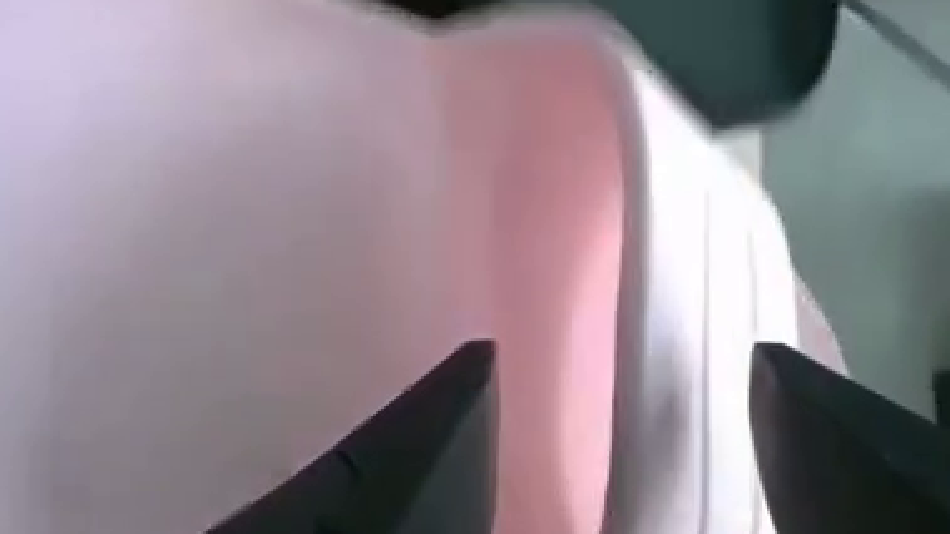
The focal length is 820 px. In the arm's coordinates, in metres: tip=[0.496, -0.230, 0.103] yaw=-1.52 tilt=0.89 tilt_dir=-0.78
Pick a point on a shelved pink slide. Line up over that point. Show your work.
Shelved pink slide: at (174, 189)
Where the gripper would land: (645, 374)
Error right in the picture: about -0.047 m
Error up in the picture: about 0.026 m
Picture right, in the arm's axes = (cos(yaw), sin(yaw)) = (cos(-1.52), sin(-1.52)) = (0.051, -0.999)
Picture up, in the arm's axes = (-sin(yaw), cos(yaw)) = (0.999, 0.051)
Move = error right * picture right + error up * picture up = -0.047 * (0.051, -0.999) + 0.026 * (0.999, 0.051) = (0.024, 0.048) m
Target = tip + move = (0.496, -0.230) + (0.024, 0.048) = (0.520, -0.182) m
Distance to move = sqrt(0.024^2 + 0.048^2) = 0.054 m
Lined up already (within 0.02 m)? 0.054 >= 0.02, so no
